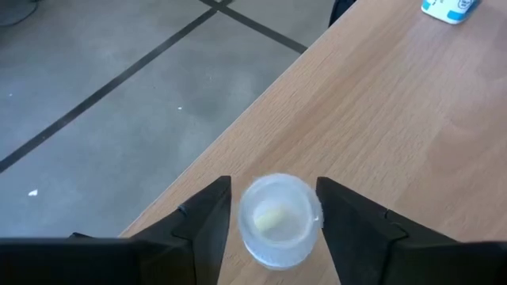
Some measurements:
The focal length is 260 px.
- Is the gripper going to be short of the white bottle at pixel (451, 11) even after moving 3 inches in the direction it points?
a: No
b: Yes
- b
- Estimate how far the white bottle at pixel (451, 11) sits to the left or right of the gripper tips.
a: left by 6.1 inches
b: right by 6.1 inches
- b
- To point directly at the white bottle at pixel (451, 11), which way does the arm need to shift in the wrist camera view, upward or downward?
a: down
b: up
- b
